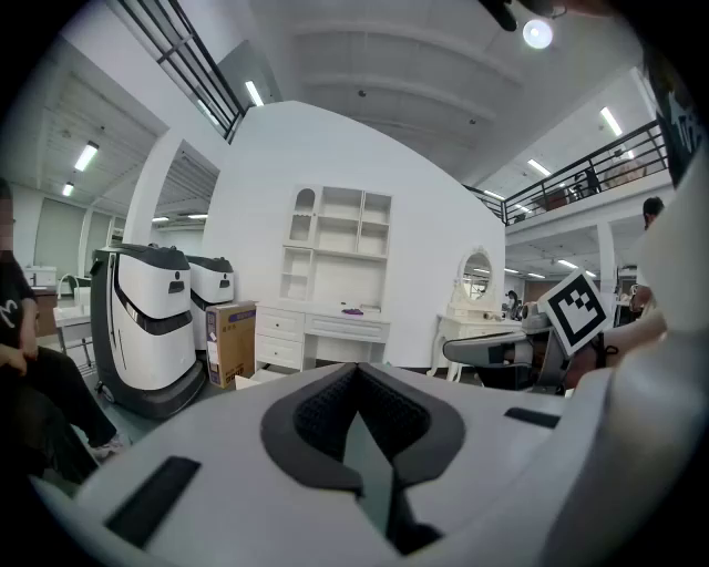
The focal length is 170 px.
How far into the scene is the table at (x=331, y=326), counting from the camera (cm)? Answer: That's 112.8 cm.
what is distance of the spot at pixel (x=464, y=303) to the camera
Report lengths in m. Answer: It's about 1.704 m away.
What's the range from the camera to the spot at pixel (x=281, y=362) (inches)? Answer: It's about 44.2 in away.
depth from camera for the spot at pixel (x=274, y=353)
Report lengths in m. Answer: It's about 1.121 m away.
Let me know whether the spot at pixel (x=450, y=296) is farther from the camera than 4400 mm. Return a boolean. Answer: False
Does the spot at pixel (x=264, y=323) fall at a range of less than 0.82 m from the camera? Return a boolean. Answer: False
